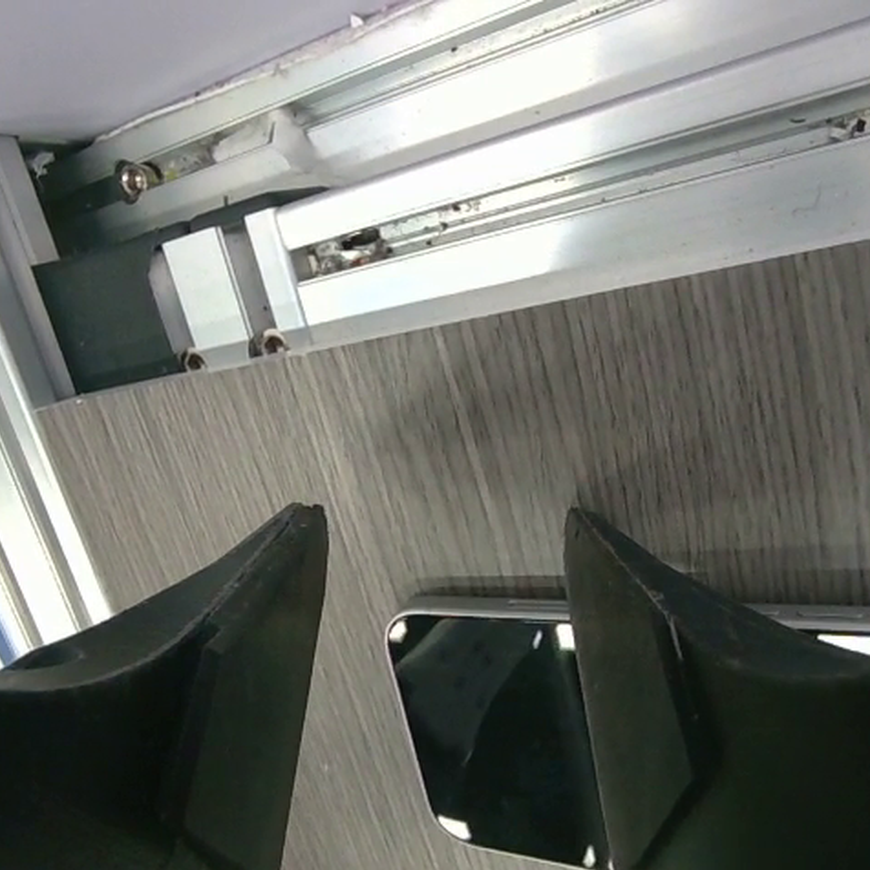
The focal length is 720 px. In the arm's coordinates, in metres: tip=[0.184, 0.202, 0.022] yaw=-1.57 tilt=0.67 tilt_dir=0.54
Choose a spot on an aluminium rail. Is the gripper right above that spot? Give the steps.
Aluminium rail: at (642, 108)
Spot straight below the gripper: (465, 508)
Offset right in the image ≈ 0.032 m
Offset up in the image ≈ 0.082 m
Image right, in the arm's axes = (cos(yaw), sin(yaw)) = (cos(-1.57), sin(-1.57)) = (0.001, -1.000)
Image up, in the arm's axes = (-sin(yaw), cos(yaw)) = (1.000, 0.001)
Move = offset right × image right + offset up × image up = 0.032 × (0.001, -1.000) + 0.082 × (1.000, 0.001) = (0.082, -0.032) m
Goal = tip + move = (0.184, 0.202) + (0.082, -0.032) = (0.266, 0.170) m
Length of the move = √(0.082² + (-0.032)²) = 0.088 m
Lined up (within 0.02 m)? 0.088 ≥ 0.02, so no
